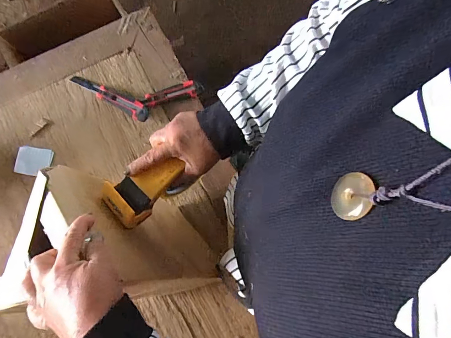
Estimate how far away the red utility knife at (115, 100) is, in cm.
76.1
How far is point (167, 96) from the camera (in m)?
0.756
